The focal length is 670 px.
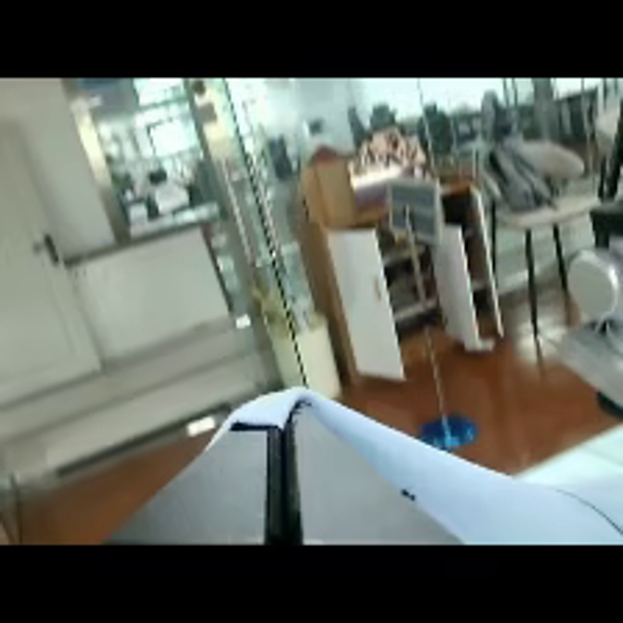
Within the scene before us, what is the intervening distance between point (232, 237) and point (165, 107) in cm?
65.4

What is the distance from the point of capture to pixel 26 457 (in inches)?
116.97

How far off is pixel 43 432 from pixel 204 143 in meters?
1.52

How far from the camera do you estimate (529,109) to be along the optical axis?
342.1 centimetres

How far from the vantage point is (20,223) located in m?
2.88

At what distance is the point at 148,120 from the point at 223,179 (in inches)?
16.38

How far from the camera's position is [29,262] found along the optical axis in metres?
2.92

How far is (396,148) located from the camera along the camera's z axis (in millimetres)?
3290

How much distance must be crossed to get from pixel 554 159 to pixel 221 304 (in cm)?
176.9

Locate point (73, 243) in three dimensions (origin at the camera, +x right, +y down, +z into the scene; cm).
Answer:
(-95.9, -35.1, 296.3)

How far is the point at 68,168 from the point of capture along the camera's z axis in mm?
2893

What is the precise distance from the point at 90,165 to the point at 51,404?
1.10 m

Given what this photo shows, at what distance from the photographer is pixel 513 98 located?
11.119 feet

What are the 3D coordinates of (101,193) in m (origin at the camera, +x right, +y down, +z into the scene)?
(-0.832, -0.571, 2.951)

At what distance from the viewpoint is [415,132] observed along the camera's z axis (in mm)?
3311

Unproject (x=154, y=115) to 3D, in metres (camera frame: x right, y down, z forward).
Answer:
(-0.597, -0.913, 2.943)

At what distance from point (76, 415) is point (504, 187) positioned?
230.9 cm

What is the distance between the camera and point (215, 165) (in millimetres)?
3069
